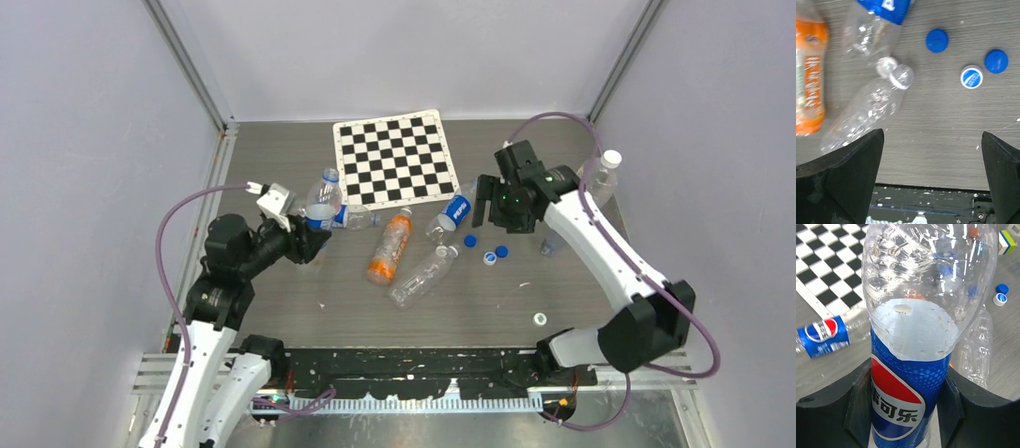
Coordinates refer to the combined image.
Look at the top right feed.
The along-axis distance from the fingertips to the blue-and-white cap at pixel (971,77) works out to 13 cm.
The left-right offset of the blue-and-white cap at pixel (971,77) with respect to the end effector is 5 cm to the right.
